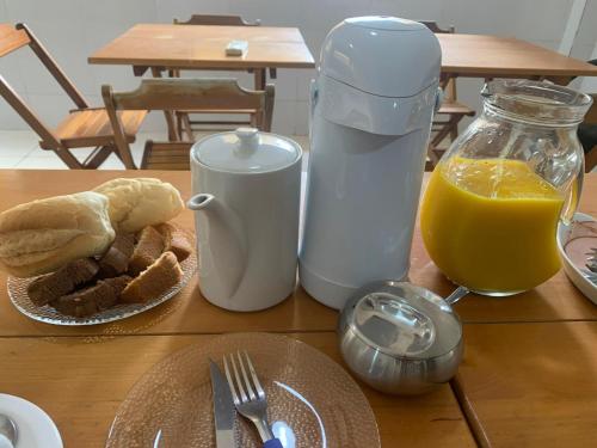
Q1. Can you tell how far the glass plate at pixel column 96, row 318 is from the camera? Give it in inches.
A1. about 26.3in

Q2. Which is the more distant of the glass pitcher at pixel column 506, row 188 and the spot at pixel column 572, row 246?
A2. the spot at pixel column 572, row 246

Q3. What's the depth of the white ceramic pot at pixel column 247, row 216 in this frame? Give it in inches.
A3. about 25.7in

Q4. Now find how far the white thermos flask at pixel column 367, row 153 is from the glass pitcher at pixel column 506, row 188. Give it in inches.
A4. about 6.7in

